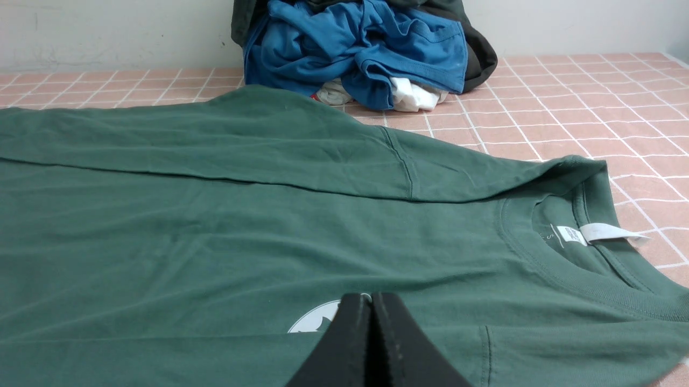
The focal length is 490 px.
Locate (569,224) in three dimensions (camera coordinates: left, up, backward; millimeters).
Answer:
(-175, -18, -398)

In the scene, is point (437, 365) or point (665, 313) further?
point (665, 313)

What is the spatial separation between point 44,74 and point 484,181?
2.302ft

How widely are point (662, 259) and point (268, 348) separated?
296 millimetres

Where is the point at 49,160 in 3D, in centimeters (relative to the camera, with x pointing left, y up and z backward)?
(30.1, 4.1, -48.4)

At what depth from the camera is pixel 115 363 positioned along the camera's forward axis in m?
0.296

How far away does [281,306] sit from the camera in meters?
0.329

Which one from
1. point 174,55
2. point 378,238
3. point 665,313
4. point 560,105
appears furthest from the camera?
point 174,55

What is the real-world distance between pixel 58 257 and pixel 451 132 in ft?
1.333

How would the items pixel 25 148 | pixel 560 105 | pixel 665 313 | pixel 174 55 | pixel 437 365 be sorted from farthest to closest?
pixel 174 55 → pixel 560 105 → pixel 25 148 → pixel 665 313 → pixel 437 365

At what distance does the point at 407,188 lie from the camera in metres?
0.448

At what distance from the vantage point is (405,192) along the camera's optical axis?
17.42 inches

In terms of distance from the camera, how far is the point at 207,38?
0.747 metres

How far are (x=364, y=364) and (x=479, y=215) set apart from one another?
34.5 centimetres

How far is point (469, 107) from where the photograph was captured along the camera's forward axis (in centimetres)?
62.0

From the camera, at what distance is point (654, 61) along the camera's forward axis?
28.95 inches

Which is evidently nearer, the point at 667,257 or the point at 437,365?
the point at 437,365

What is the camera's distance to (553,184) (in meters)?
0.435

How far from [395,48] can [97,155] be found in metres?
0.356

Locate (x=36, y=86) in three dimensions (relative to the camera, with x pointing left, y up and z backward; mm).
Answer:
(469, 172, -722)

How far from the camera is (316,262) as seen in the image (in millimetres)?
367

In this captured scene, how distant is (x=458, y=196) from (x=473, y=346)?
164 millimetres

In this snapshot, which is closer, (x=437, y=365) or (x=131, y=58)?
(x=437, y=365)
